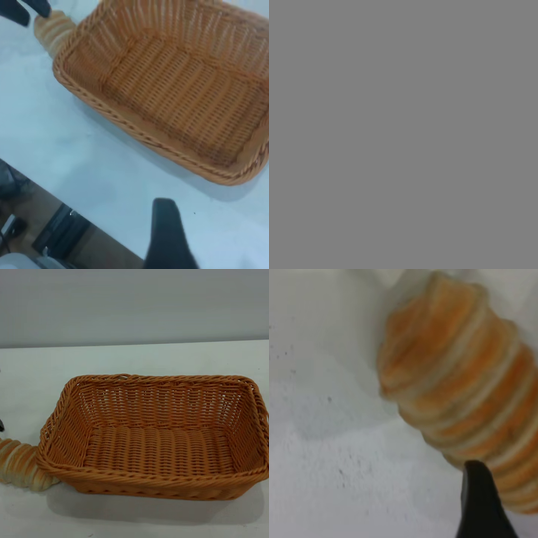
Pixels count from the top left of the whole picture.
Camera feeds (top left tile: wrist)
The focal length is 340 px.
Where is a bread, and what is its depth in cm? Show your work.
Location: (53, 25)
Edges: (40, 44), (63, 12)
Size in pixels = √((63 - 40)² + (44 - 12)²) = 39 px
Physical size ≈ 6.3 cm
Distance = focal length · physical size / size in pixels = 340 · 6.3 / 39 = 54.9 cm
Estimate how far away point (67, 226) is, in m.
1.339
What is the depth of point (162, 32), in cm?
51.0
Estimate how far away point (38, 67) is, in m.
0.575
